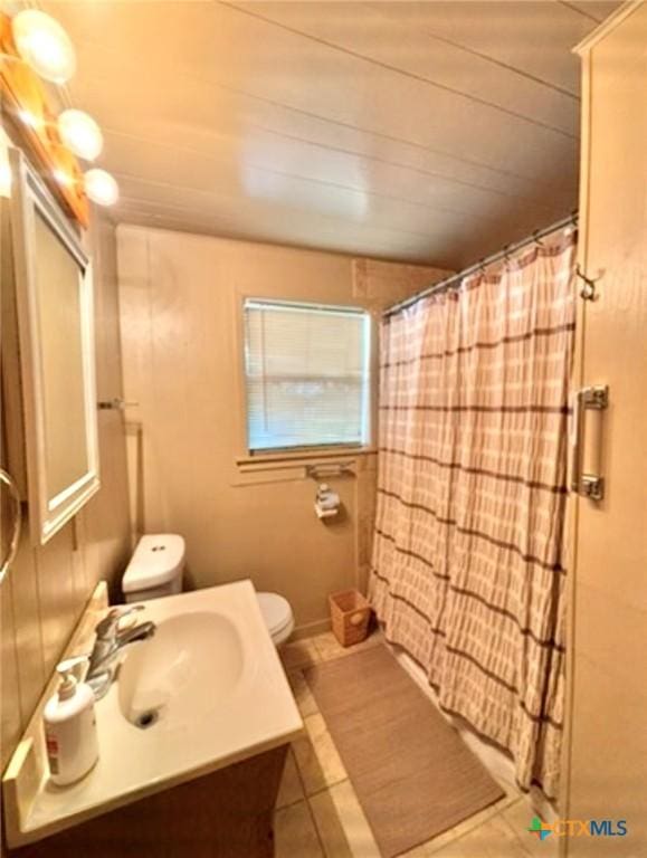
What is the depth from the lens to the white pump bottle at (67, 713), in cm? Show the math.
Edge pixels: (65, 659), (74, 784)
Physical size parallel to the image plane ~ 22.0 cm
Size in the image = sqrt((74 - 65)**2 + (784 - 659)**2) = 125 px
Focal length ~ 360 px
Distance = focal length * physical size / size in the image = 360 * 22.0 / 125 = 63.4 cm
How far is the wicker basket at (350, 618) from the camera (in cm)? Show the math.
Edge pixels: (349, 589), (349, 647)
Physical size parallel to the image plane ~ 33.3 cm
Size in the image = 647 - 589 = 58 px
Distance = focal length * physical size / size in the image = 360 * 33.3 / 58 = 206.7 cm
